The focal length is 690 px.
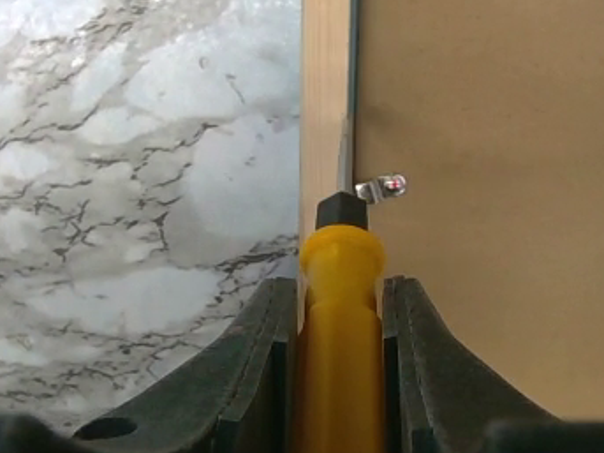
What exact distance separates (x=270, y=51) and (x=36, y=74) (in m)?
0.083

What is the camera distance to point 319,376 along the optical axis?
90 millimetres

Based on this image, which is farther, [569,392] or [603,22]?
[569,392]

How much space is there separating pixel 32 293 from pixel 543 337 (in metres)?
0.188

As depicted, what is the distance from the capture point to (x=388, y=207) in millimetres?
221

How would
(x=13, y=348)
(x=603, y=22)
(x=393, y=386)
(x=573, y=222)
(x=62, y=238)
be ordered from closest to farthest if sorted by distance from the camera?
(x=393, y=386) < (x=603, y=22) < (x=573, y=222) < (x=62, y=238) < (x=13, y=348)

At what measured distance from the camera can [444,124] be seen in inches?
8.21

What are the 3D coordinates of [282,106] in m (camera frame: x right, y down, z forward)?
(-0.006, -0.040, 0.229)

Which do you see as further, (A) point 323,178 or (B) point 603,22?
(A) point 323,178

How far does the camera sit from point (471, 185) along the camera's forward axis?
0.213 m

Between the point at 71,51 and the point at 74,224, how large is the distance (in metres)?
0.062

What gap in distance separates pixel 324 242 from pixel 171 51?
0.117 m

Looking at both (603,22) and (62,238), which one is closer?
(603,22)

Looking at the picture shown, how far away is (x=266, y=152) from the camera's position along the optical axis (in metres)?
0.235

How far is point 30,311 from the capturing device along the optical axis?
0.276m

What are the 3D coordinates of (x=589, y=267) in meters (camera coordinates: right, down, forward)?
(0.092, 0.013, 0.213)

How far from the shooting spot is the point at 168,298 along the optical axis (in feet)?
0.857

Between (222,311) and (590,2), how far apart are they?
0.162 meters

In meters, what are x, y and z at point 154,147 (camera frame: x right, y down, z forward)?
(-0.050, -0.027, 0.243)

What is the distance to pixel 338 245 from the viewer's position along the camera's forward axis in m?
0.140

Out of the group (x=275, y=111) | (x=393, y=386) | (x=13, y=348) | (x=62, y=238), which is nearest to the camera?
(x=393, y=386)

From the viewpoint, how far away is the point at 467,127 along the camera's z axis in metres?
0.207

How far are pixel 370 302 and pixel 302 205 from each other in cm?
11.8
